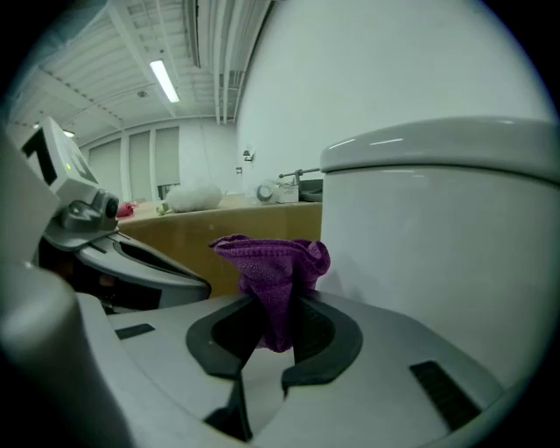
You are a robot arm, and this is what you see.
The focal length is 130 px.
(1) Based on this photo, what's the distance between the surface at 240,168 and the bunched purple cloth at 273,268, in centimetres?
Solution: 275.8 centimetres
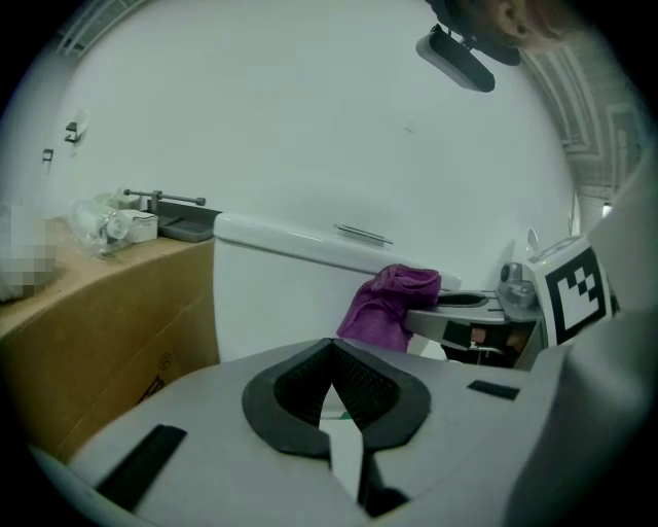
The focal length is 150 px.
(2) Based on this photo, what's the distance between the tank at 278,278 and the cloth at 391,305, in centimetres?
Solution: 12.4 centimetres
